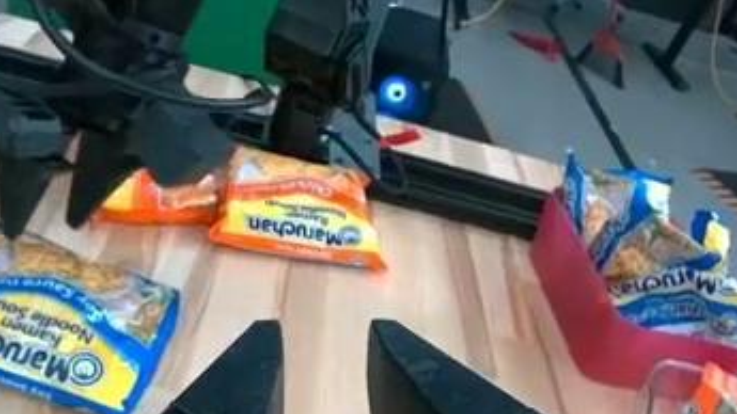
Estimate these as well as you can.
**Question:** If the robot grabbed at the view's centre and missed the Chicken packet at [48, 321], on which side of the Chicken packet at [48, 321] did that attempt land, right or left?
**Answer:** Right.

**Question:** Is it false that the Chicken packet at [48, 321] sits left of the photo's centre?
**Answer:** No.

